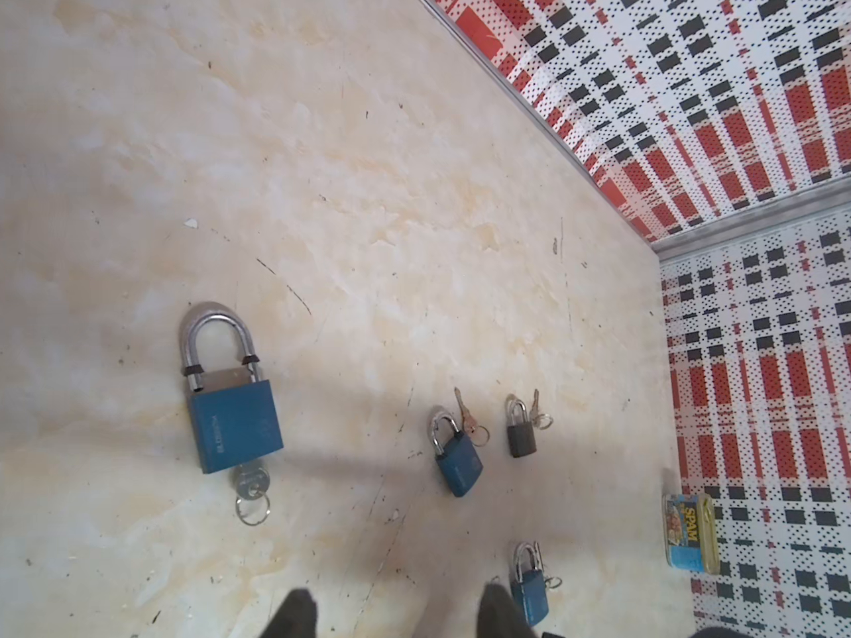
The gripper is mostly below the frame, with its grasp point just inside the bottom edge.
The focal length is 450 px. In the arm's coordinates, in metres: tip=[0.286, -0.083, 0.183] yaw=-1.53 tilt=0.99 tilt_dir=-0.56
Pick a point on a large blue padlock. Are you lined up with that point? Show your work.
Large blue padlock: pixel (233, 426)
Going straight down, the gripper lands at: (157, 556)
Offset right in the picture ≈ 0.024 m
Offset up in the picture ≈ 0.060 m
Picture right, in the arm's axes = (cos(yaw), sin(yaw)) = (cos(-1.53), sin(-1.53)) = (0.041, -0.999)
Picture up, in the arm's axes = (-sin(yaw), cos(yaw)) = (0.999, 0.041)
Move = offset right × picture right + offset up × picture up = 0.024 × (0.041, -0.999) + 0.060 × (0.999, 0.041) = (0.061, -0.022) m
New position = tip + move = (0.286, -0.083) + (0.061, -0.022) = (0.347, -0.105) m
Distance to move = √(0.061² + (-0.022)²) = 0.065 m
Lined up (within 0.02 m)? 0.065 ≥ 0.02, so no
